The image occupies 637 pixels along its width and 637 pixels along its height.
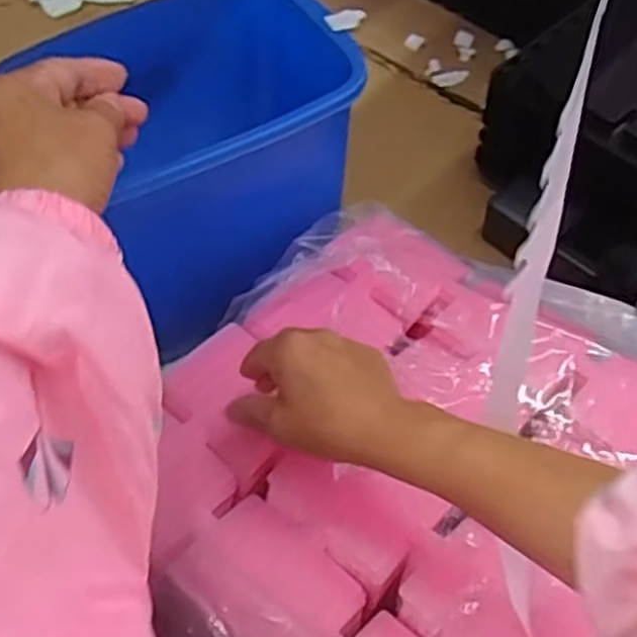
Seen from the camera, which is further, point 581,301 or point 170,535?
point 581,301

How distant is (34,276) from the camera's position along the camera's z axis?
0.264m

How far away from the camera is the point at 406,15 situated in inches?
37.76

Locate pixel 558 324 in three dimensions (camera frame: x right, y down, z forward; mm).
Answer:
(161, 5, 529)

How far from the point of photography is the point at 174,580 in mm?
425

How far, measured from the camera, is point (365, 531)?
0.451 metres

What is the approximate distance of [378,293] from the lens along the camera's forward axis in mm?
561

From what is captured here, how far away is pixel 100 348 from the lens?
27.8 centimetres

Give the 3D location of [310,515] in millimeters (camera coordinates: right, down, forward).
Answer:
(-5, 119, 457)

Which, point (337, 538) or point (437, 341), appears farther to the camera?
point (437, 341)

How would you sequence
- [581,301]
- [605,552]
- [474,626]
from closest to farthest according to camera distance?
[605,552]
[474,626]
[581,301]

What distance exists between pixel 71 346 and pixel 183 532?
209mm

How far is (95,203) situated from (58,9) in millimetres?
796

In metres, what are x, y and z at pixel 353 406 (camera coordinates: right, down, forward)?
(0.018, 0.046, 0.394)

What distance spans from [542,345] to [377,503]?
0.156 m

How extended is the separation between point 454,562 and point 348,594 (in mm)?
63

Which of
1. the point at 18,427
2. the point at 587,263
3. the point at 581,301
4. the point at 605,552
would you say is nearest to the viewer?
the point at 18,427

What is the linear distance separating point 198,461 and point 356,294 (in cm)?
17.0

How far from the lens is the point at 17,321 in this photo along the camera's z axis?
25.8cm

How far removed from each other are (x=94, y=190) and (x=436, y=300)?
28.7 cm

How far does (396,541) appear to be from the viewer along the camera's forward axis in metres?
0.445

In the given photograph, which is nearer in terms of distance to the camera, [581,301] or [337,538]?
[337,538]

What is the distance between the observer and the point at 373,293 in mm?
561
